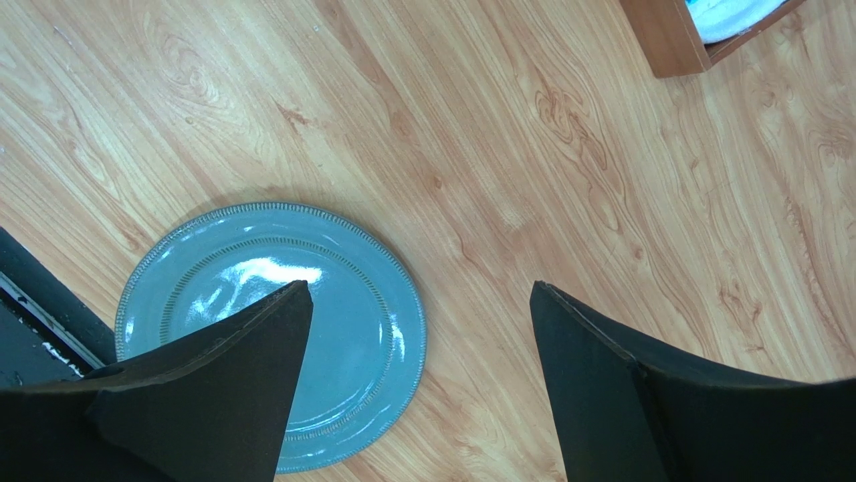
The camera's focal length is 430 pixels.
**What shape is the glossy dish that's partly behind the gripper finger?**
It is round.

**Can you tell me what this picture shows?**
A gripper's two dark fingers are over a wood-grain surface with a shiny blue-green plate, part of a brown box at the top right and a dark object at the left edge.

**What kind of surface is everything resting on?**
A light wood-grain surface

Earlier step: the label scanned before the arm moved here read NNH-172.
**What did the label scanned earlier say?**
NNH-172

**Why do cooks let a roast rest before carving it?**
Resting helps the meat hold on to its juices when it is cut.

**From the tips of the fingers, how far is it to the wooden tray located at x=668, y=40?**
26.5cm.

